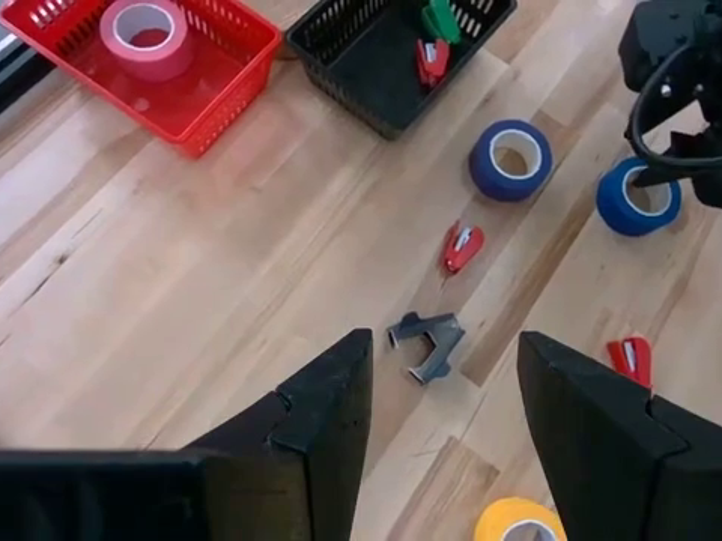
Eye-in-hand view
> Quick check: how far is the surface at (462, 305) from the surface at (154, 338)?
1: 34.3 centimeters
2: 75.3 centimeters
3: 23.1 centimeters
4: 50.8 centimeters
3: 23.1 centimeters
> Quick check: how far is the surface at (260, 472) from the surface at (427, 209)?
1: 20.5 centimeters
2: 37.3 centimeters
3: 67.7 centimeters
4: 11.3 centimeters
2: 37.3 centimeters
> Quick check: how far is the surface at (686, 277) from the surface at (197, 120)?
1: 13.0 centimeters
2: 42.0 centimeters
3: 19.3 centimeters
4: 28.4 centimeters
2: 42.0 centimeters
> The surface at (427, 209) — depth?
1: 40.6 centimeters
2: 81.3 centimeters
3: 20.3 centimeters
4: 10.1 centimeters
1: 40.6 centimeters
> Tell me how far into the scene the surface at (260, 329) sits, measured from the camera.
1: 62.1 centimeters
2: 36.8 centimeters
2: 36.8 centimeters
